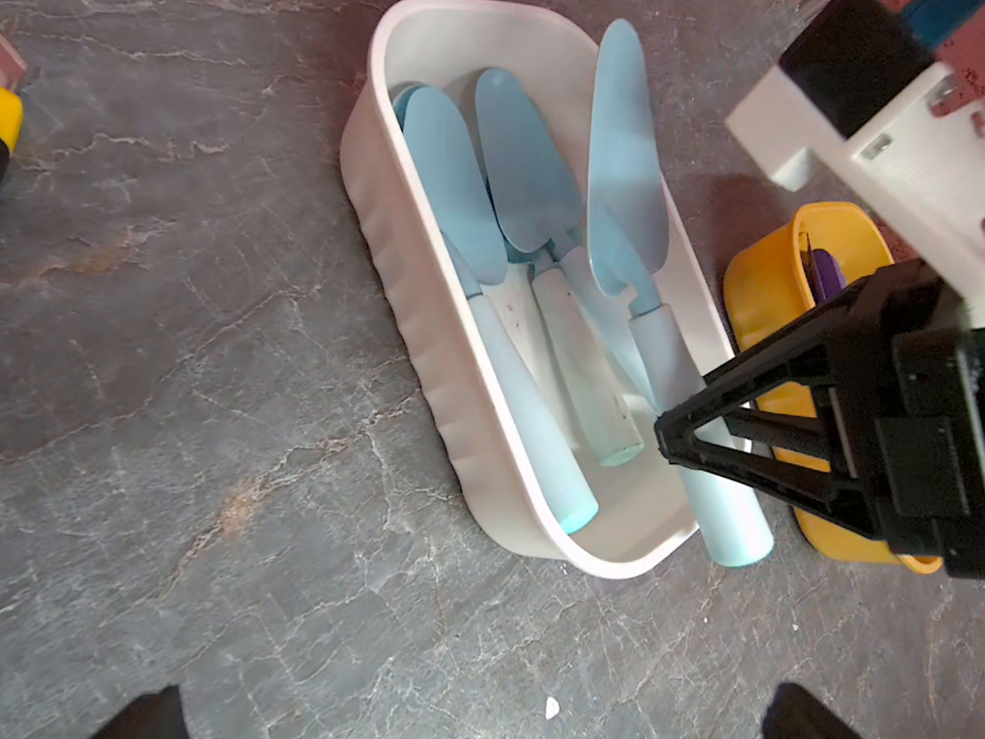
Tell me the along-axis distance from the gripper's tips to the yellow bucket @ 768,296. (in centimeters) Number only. 32.8
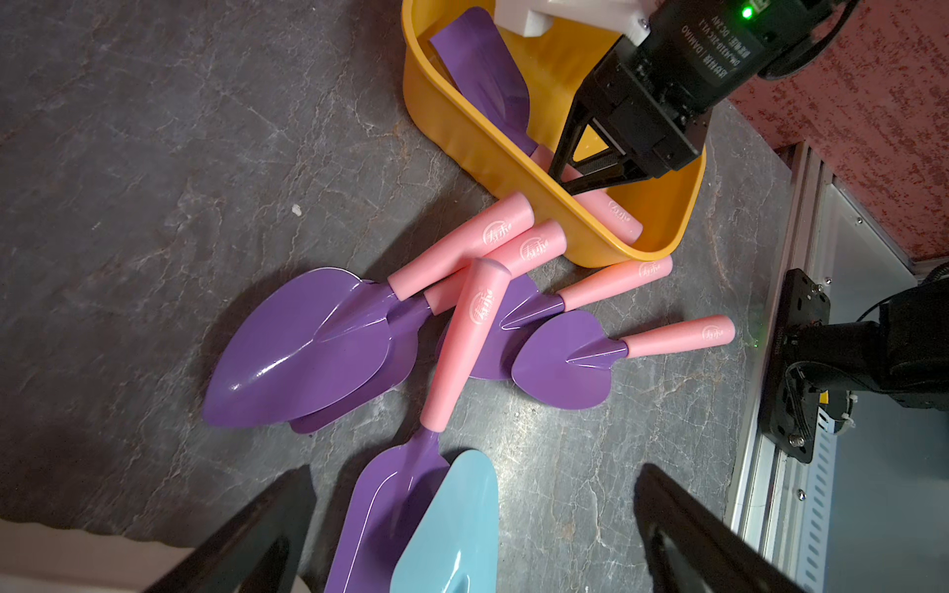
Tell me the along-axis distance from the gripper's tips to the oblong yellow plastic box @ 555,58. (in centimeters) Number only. 30.1
